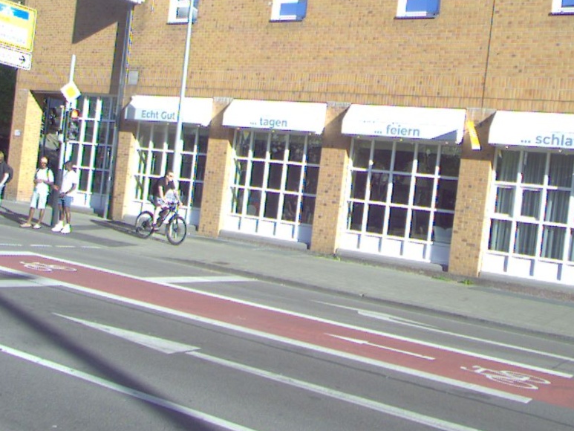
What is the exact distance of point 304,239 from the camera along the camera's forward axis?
65.5 feet

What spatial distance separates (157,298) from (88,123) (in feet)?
53.7

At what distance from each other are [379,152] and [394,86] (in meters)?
4.08

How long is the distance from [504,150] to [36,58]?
17007 millimetres

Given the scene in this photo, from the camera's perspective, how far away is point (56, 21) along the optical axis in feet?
83.7

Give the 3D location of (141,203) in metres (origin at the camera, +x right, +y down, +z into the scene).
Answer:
(-4.59, -0.38, 23.24)

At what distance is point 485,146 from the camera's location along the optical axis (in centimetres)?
1711

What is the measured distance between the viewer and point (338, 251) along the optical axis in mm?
19190

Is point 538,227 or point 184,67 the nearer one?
point 538,227

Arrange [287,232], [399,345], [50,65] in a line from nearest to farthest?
[399,345] → [287,232] → [50,65]

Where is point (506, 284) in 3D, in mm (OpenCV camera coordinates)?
(5045, 1515, 16693)

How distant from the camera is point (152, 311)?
9.17m

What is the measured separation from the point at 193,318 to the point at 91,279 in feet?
9.65

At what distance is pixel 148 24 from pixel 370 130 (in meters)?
8.84

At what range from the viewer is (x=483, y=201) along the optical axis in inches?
673

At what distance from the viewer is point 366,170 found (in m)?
19.0

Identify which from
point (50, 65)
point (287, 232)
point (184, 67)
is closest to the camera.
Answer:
point (287, 232)

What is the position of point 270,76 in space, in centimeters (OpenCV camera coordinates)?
(-45, -376, 2048)

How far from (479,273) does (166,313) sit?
9.94 m

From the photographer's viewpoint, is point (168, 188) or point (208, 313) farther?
point (168, 188)

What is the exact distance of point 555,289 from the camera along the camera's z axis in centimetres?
1621

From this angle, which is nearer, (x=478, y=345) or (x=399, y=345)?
(x=399, y=345)

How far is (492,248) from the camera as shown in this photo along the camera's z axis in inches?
685
